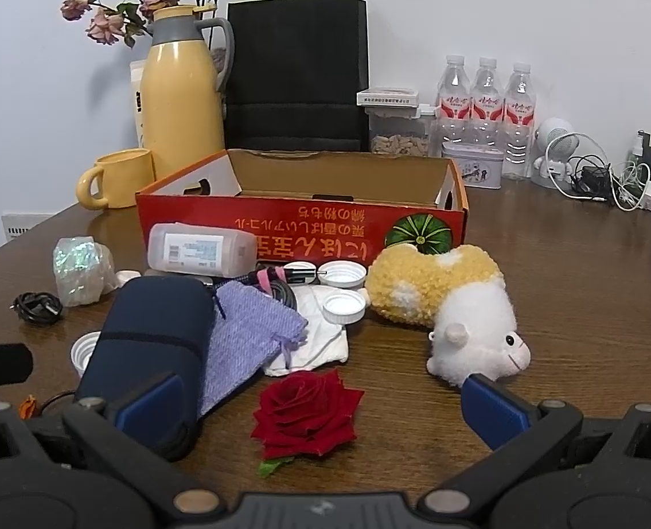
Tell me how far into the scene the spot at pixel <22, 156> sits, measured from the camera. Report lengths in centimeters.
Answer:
Estimated at 104.8 cm.
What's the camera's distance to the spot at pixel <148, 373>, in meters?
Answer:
Estimated at 0.221 m.
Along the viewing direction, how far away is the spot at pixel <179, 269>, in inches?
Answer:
13.8 in, roughly.
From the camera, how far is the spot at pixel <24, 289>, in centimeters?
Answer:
37.9 cm, roughly.
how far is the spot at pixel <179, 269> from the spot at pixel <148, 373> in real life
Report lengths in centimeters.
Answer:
14.5 cm
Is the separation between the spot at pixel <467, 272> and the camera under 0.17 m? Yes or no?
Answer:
no
